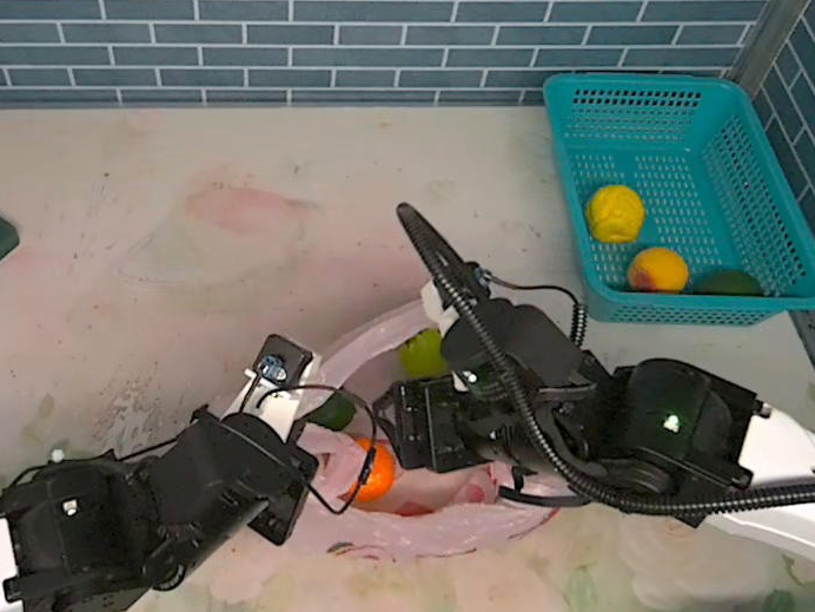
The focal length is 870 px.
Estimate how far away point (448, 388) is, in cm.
63.3
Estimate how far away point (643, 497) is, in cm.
48.3
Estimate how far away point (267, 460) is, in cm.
50.9
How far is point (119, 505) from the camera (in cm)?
54.9
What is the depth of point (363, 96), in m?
1.27
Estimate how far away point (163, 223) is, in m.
1.12
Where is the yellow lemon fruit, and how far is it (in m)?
(616, 211), 1.054 m
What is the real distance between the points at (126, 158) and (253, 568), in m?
0.57
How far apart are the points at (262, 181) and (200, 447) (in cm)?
67.5
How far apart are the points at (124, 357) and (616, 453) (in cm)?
62.4
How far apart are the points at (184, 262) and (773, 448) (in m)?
0.73
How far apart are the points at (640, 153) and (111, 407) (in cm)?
77.7
